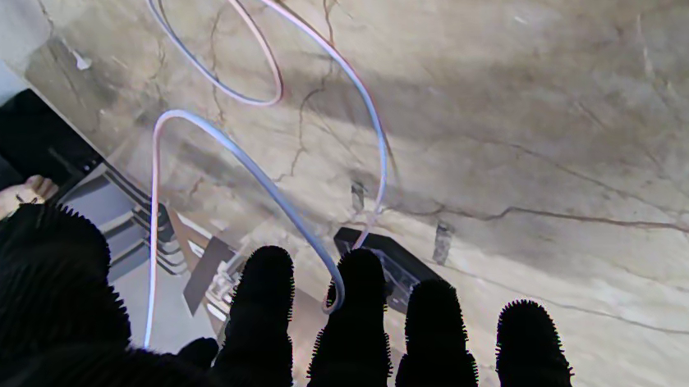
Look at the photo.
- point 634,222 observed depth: 0.142 meters
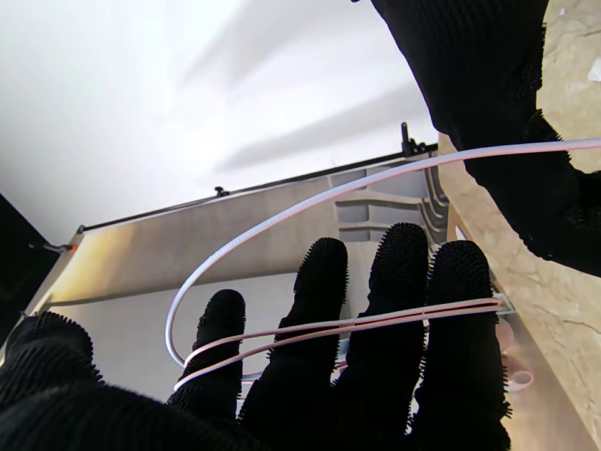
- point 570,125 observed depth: 0.368 meters
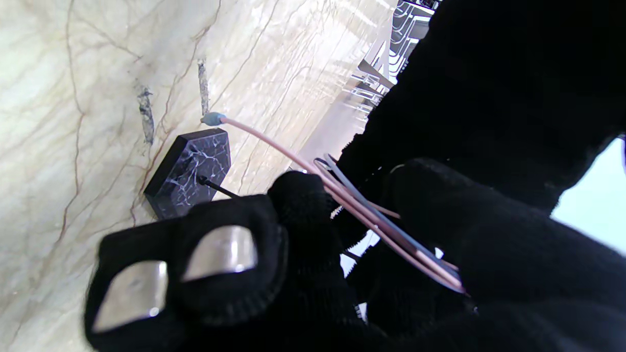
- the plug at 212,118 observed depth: 0.238 meters
